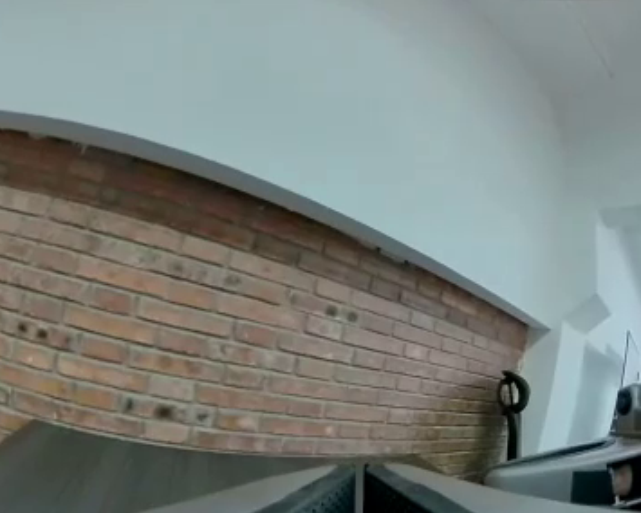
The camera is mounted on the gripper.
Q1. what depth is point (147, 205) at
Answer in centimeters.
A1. approx. 65.3 cm

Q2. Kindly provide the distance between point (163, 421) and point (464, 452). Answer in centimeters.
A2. approx. 116.7 cm

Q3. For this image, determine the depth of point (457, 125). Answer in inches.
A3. approx. 37.6 in

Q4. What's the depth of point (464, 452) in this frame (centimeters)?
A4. approx. 87.2 cm

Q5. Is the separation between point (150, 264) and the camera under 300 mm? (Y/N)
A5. N

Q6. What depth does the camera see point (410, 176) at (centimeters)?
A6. approx. 80.7 cm

